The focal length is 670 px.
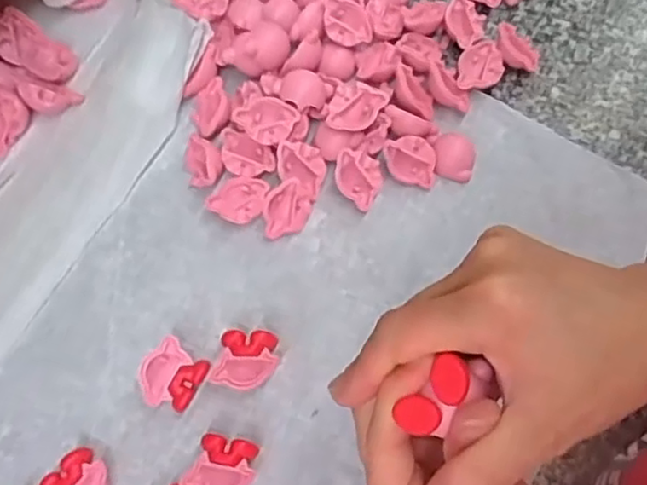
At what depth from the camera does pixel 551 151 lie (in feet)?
1.377

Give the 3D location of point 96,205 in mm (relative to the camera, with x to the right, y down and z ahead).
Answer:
(-138, -22, 430)

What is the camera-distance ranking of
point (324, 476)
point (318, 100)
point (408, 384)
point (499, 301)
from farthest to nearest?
point (318, 100), point (324, 476), point (408, 384), point (499, 301)

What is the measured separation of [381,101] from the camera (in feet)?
1.330

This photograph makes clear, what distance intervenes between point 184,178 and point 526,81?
231 millimetres

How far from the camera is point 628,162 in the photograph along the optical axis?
16.34 inches

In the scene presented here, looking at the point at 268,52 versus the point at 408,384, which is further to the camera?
the point at 268,52

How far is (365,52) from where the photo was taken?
442mm

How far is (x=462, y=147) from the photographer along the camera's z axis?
42.0cm

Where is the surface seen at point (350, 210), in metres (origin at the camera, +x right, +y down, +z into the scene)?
(0.018, -0.020, 0.420)

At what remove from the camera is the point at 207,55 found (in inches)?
17.10

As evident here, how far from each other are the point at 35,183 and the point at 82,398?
13.3 cm

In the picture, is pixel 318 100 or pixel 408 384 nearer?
pixel 408 384

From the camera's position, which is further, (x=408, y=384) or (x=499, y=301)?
(x=408, y=384)

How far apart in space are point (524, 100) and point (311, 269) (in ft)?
0.590

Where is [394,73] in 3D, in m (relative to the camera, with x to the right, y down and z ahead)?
(0.046, -0.108, 0.430)

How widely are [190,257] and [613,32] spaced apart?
0.318 m

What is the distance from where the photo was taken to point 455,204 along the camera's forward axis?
0.415 m

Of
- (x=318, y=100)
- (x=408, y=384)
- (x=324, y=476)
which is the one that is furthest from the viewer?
(x=318, y=100)

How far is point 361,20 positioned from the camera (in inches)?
17.09

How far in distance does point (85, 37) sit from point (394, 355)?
32.3cm

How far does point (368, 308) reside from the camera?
1.319 ft

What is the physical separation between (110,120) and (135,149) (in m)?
0.024
